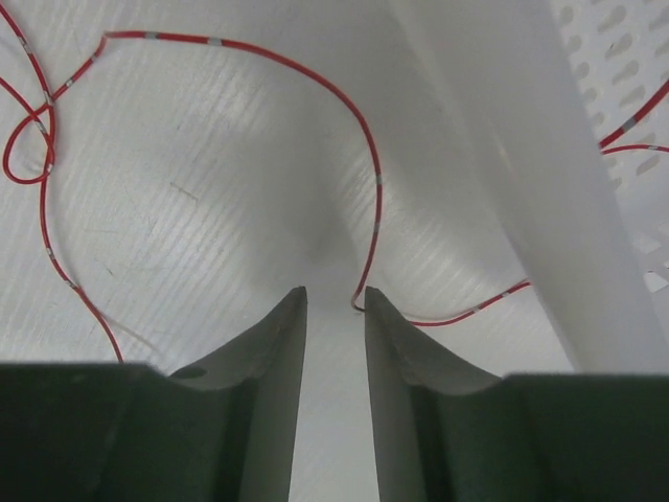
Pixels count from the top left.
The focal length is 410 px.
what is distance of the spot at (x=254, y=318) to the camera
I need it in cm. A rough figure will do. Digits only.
17
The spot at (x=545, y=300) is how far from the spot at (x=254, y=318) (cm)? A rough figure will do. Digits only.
13
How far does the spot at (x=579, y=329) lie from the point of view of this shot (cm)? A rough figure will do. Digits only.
19
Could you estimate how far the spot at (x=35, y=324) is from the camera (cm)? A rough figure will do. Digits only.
16
